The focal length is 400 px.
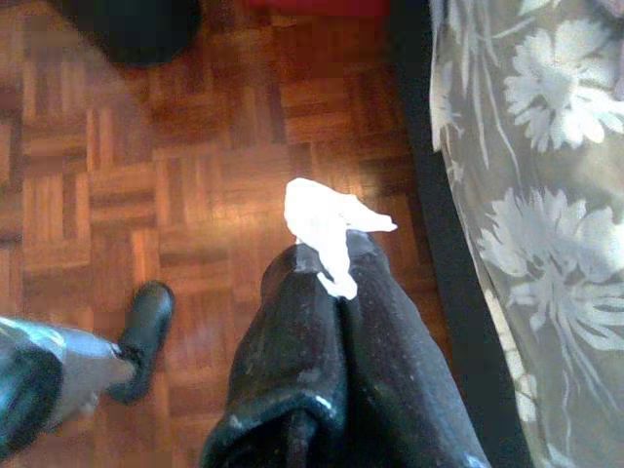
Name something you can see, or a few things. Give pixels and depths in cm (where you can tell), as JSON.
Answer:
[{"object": "crumpled white paper scrap", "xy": [328, 229]}, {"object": "bed", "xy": [547, 196], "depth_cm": 32.6}, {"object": "parquet floor", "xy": [146, 196], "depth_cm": 71.3}]

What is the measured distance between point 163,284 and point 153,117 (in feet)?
1.028

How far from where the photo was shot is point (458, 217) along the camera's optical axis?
0.471 m

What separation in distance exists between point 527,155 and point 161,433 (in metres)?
0.679

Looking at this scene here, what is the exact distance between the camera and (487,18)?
349 mm

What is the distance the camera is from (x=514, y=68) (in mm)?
332

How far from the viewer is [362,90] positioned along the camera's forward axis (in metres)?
0.741

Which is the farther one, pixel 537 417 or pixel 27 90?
pixel 27 90

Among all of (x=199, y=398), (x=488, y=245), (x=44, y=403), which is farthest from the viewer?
(x=199, y=398)

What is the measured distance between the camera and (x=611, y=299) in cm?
29.3

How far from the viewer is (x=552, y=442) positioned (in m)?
0.384

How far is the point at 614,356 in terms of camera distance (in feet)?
0.998

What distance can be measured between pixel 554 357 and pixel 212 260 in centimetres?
52.5

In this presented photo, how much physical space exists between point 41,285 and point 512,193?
0.756 metres

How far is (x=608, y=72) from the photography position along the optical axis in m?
0.284

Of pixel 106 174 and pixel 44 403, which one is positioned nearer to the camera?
pixel 44 403

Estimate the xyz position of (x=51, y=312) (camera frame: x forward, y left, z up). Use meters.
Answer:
(0.689, 0.458, -0.138)

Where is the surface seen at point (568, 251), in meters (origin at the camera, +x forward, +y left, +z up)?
(0.319, -0.211, -0.014)
